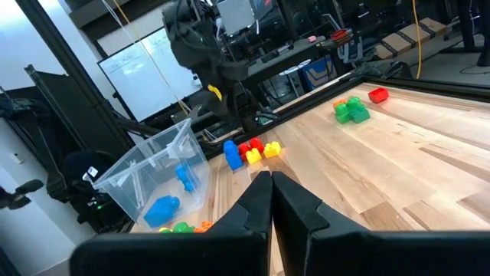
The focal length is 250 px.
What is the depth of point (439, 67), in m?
2.856
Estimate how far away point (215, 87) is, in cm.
53.9
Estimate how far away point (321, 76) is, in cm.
343.7
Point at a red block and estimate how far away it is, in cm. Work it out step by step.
Position in the image: (378, 95)
Edges: (371, 99), (387, 91)
Size in pixels = √((387 - 371)² + (99 - 91)²) = 18 px
True size ≈ 3.9 cm
Distance = focal length · true size / size in pixels = 250 · 3.9 / 18 = 54.2 cm
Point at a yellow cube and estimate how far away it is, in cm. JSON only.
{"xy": [272, 148], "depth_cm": 57.7}
